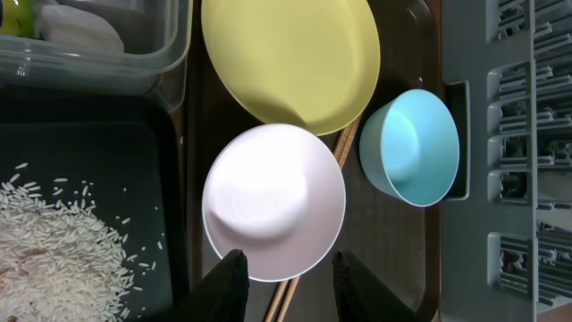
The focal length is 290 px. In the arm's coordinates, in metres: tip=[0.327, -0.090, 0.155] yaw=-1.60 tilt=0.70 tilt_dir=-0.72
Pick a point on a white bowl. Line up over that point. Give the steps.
White bowl: pixel (274, 191)
Spot straight below the gripper: (204, 219)
Error right in the picture ≈ 0.071 m
Error up in the picture ≈ 0.017 m
Picture right, in the arm's axes = (cos(yaw), sin(yaw)) = (cos(-1.60), sin(-1.60)) = (-0.029, -1.000)
Picture up, in the arm's axes = (-sin(yaw), cos(yaw)) = (1.000, -0.029)
Move = error right × picture right + error up × picture up = 0.071 × (-0.029, -1.000) + 0.017 × (1.000, -0.029) = (0.015, -0.071) m
New position = tip + move = (0.327, -0.090) + (0.015, -0.071) = (0.342, -0.161) m
Length of the move = √(0.015² + (-0.071)²) = 0.073 m
Lined up before the move (within 0.02 m)? 0.073 ≥ 0.02, so no
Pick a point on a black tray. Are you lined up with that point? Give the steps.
Black tray: pixel (98, 139)
Spot straight below the gripper: (204, 219)
Error right in the picture ≈ -0.069 m
Error up in the picture ≈ 0.056 m
Picture right, in the arm's axes = (cos(yaw), sin(yaw)) = (cos(-1.60), sin(-1.60)) = (-0.029, -1.000)
Picture up, in the arm's axes = (-sin(yaw), cos(yaw)) = (1.000, -0.029)
Move = error right × picture right + error up × picture up = -0.069 × (-0.029, -1.000) + 0.056 × (1.000, -0.029) = (0.058, 0.067) m
New position = tip + move = (0.327, -0.090) + (0.058, 0.067) = (0.385, -0.023) m
Length of the move = √(0.058² + 0.067²) = 0.089 m
Lined up (within 0.02 m)? 0.089 ≥ 0.02, so no
